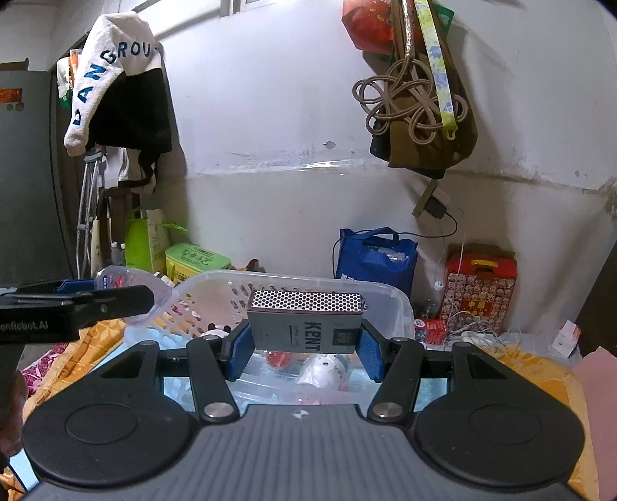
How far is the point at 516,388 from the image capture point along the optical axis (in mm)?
53

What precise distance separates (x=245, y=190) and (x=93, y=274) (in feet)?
3.42

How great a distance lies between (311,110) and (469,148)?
0.54 metres

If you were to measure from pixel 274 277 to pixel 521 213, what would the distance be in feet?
2.87

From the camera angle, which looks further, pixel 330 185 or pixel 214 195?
pixel 214 195

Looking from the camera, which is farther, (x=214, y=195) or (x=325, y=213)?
(x=214, y=195)

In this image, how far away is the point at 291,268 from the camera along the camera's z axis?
1.11 metres

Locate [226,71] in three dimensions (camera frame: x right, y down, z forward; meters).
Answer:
(-0.307, -0.723, 0.915)

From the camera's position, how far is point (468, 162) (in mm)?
773

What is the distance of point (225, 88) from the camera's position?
942 mm

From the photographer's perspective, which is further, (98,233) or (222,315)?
(98,233)

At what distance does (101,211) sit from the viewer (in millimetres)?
1287

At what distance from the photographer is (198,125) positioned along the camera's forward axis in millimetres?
1030

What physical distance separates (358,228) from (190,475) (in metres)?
0.97

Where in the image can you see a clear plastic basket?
(390,296)

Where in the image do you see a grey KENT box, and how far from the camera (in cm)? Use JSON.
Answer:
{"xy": [304, 321], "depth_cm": 12.5}

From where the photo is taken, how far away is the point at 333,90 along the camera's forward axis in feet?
2.75

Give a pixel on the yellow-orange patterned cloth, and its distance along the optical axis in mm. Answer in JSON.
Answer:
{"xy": [540, 370], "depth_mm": 534}

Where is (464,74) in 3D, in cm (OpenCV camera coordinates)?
(50.6, -58.5, 67.4)

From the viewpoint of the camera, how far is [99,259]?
130.8 centimetres
